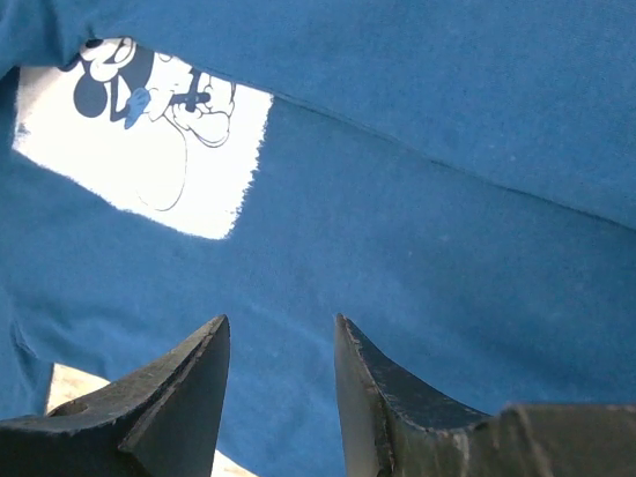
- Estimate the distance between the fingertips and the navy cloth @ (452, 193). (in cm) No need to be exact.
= 10
